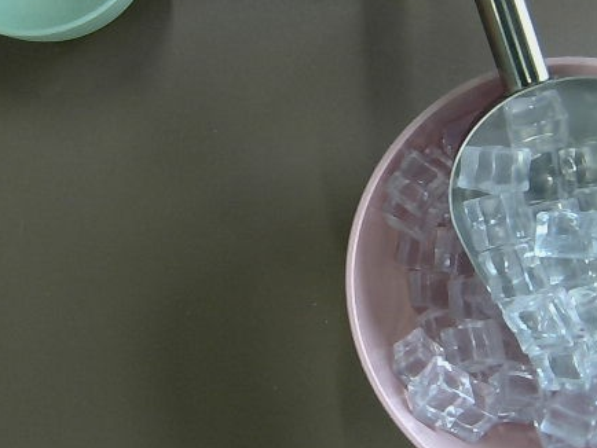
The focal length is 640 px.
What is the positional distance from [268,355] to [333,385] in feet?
0.136

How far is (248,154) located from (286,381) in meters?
0.136

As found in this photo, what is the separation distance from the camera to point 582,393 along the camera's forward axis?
29.2 cm

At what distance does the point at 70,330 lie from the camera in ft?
1.236

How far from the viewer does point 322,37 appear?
385mm

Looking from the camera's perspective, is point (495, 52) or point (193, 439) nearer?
point (495, 52)

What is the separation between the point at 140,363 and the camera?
375mm

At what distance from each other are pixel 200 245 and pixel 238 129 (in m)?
0.073

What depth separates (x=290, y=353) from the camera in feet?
1.229

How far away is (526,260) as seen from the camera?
28.9 cm

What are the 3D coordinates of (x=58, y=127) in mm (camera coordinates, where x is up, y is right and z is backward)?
(59, -147, -383)

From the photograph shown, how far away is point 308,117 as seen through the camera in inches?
15.04

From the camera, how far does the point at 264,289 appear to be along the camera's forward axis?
377 millimetres

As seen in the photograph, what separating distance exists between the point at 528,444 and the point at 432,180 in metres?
0.141

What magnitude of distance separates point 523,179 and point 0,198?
0.975 ft

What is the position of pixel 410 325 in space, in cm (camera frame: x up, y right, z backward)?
(-5.6, 6.2, -35.4)

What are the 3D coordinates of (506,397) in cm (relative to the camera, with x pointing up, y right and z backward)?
(-8.5, 10.2, -31.6)

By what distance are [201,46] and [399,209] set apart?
0.162m

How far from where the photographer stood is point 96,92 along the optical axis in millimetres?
384

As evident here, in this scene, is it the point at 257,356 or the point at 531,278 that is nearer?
the point at 531,278

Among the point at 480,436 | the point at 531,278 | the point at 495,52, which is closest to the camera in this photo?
the point at 495,52

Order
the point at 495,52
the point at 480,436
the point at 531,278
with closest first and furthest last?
the point at 495,52
the point at 531,278
the point at 480,436

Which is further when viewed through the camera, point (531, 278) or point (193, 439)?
point (193, 439)
